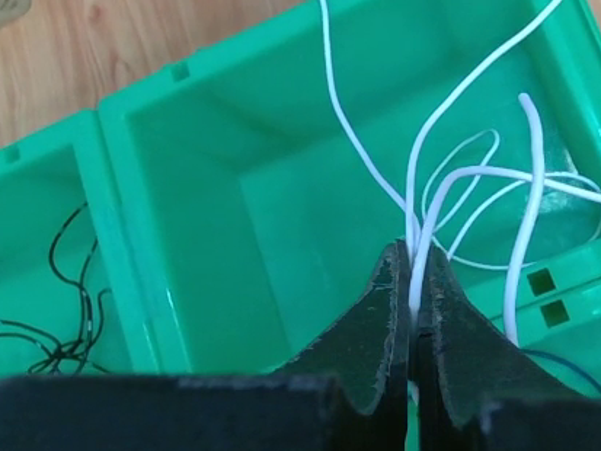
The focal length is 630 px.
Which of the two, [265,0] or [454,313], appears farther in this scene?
[265,0]

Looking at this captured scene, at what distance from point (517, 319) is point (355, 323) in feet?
0.31

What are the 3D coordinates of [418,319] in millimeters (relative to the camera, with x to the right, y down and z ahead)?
(19, 15, 99)

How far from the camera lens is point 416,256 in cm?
13.2

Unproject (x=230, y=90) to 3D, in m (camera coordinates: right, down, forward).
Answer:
(-0.024, -0.049, 0.237)

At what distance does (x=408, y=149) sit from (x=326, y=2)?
0.277 feet

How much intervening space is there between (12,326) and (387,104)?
0.21 m

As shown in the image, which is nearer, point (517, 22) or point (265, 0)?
point (517, 22)

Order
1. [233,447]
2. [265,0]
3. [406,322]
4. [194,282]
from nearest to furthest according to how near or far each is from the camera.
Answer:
1. [233,447]
2. [406,322]
3. [194,282]
4. [265,0]

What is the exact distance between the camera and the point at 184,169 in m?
0.26

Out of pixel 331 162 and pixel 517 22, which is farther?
pixel 331 162

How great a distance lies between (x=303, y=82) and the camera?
245mm

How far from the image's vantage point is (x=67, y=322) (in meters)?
0.33

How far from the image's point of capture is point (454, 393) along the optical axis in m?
0.07

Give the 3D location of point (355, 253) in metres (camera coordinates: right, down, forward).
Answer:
(0.025, 0.012, 0.277)

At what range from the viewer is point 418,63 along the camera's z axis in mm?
255

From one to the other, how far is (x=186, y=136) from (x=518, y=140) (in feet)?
0.44

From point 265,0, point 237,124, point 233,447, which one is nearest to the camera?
point 233,447

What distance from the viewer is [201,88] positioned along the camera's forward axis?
0.23m

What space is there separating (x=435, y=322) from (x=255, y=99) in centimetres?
16.8

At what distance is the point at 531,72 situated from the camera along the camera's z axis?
252 mm

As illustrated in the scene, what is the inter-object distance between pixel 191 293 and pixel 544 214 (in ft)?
0.46

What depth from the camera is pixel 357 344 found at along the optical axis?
0.09 m
